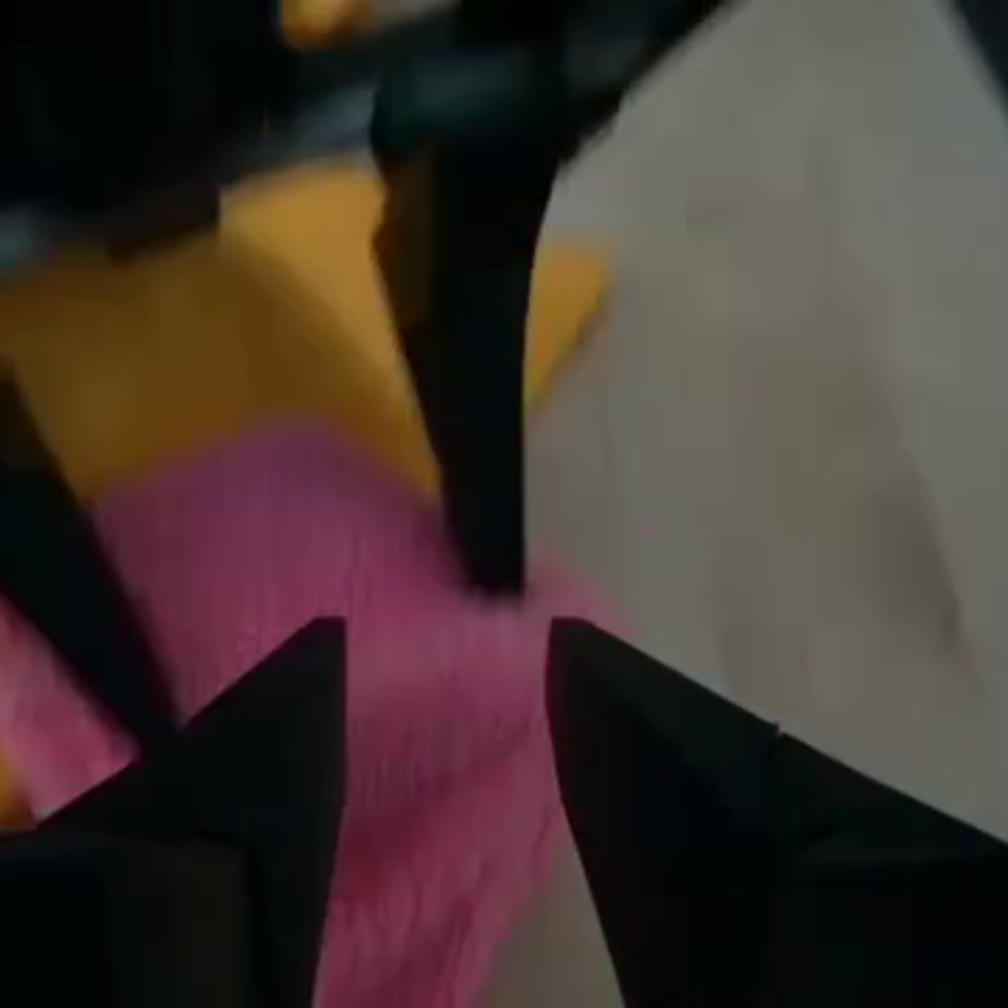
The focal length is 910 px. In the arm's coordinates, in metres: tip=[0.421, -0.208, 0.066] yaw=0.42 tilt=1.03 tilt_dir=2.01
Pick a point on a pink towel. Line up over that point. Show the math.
Pink towel: at (275, 533)
Going straight down, the gripper lands at: (452, 850)
Error right in the picture ≈ -0.030 m
Error up in the picture ≈ 0.045 m
Picture right, in the arm's axes = (cos(yaw), sin(yaw)) = (cos(0.42), sin(0.42)) = (0.913, 0.408)
Picture up, in the arm's axes = (-sin(yaw), cos(yaw)) = (-0.408, 0.913)
Move = error right × picture right + error up × picture up = -0.030 × (0.913, 0.408) + 0.045 × (-0.408, 0.913) = (-0.046, 0.029) m
Goal = tip + move = (0.421, -0.208) + (-0.046, 0.029) = (0.375, -0.179) m
Length of the move = √((-0.046)² + 0.029²) = 0.054 m
Lined up already (within 0.02 m)? 0.054 ≥ 0.02, so no
